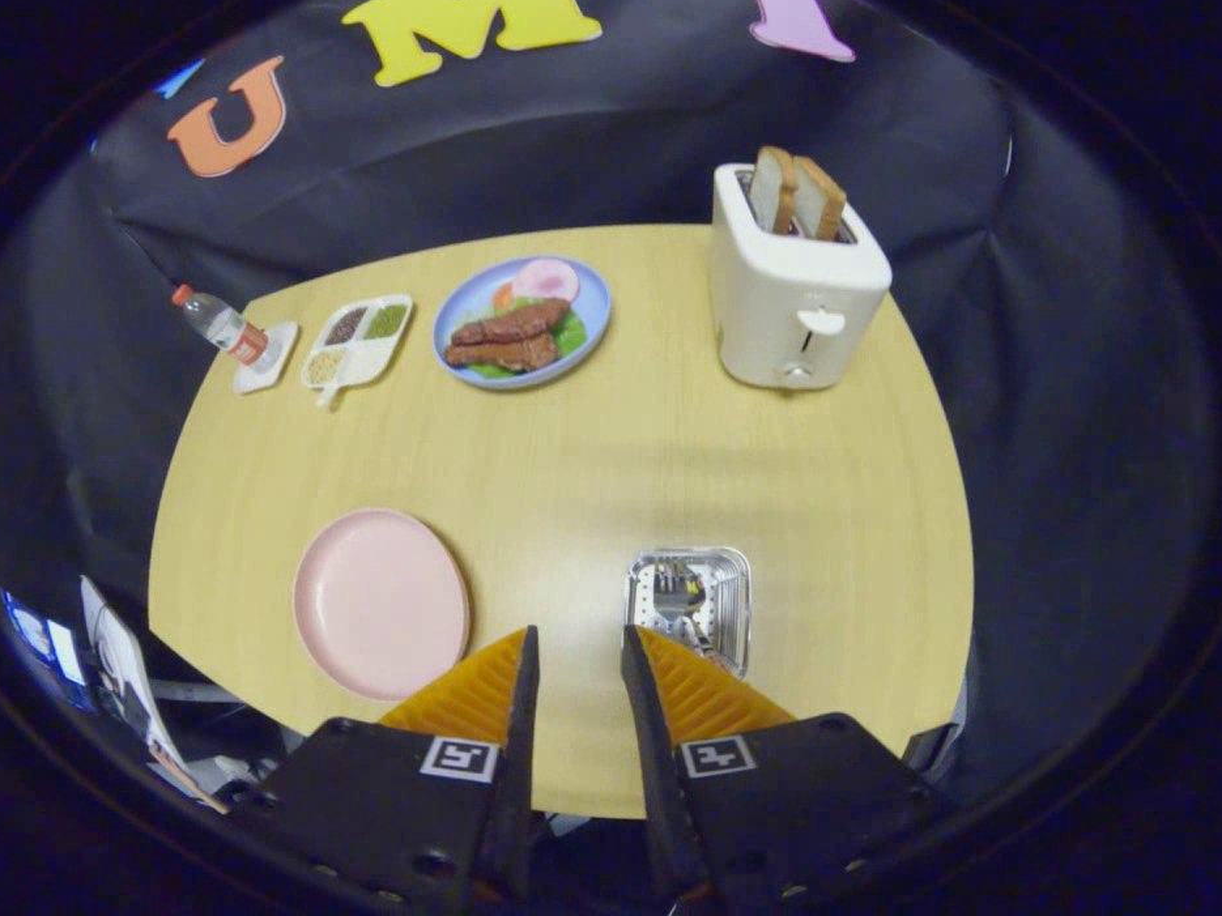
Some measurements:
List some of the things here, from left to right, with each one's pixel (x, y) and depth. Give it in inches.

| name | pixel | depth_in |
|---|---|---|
| white coaster | [246, 380] | 20.5 |
| white divided sauce dish | [335, 359] | 19.0 |
| pink plate | [379, 603] | 13.8 |
| blue oval plate | [471, 301] | 18.9 |
| brown cooked meat | [528, 322] | 16.6 |
| brown cooked meat | [539, 352] | 15.9 |
| silver foil container | [697, 597] | 11.6 |
| bread slice | [773, 187] | 10.2 |
| white toaster | [790, 311] | 10.6 |
| bread slice | [820, 203] | 9.6 |

